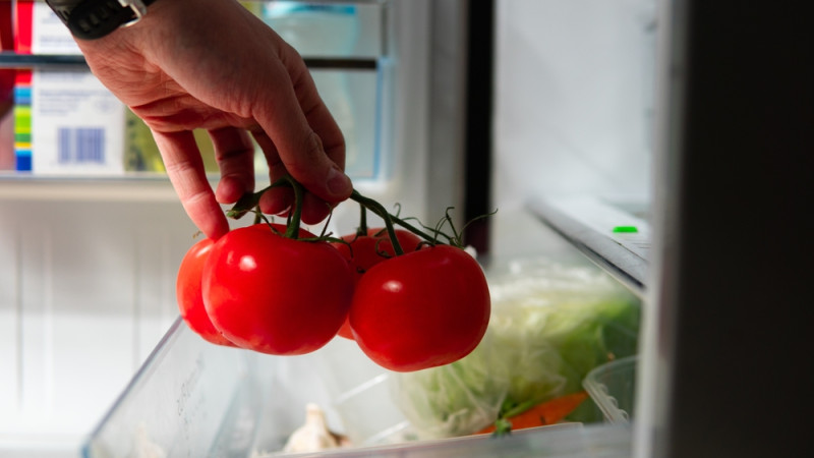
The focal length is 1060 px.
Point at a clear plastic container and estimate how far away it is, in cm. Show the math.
Position in the image: (614, 389)
Edge pixels: (614, 361), (615, 422)
Apparent span = sqrt((615 - 614)**2 + (422 - 361)**2) = 61 px
Physical span ~ 4.1 cm
Depth = focal length * physical span / apparent span = 1060 * 4.1 / 61 = 71.2 cm
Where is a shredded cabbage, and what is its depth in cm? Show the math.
Position in the image: (525, 348)
Edge pixels: (409, 419), (623, 287)
Apparent span = sqrt((623 - 409)**2 + (419 - 287)**2) = 251 px
Physical span ~ 19.0 cm
Depth = focal length * physical span / apparent span = 1060 * 19.0 / 251 = 80.2 cm
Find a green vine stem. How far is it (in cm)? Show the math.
Position in the image: (356, 197)
Edge pixels: (240, 197), (458, 238)
Apparent span = sqrt((458 - 240)**2 + (238 - 197)**2) = 222 px
Physical span ~ 12.1 cm
Depth = focal length * physical span / apparent span = 1060 * 12.1 / 222 = 57.8 cm
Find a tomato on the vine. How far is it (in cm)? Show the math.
Position in the image: (276, 290)
Edge pixels: (204, 273), (349, 306)
Apparent span = sqrt((349 - 204)**2 + (306 - 273)**2) = 149 px
Physical span ~ 7.6 cm
Depth = focal length * physical span / apparent span = 1060 * 7.6 / 149 = 54.1 cm
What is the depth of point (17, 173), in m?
0.94
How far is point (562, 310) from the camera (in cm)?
82.5
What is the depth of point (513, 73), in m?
1.06
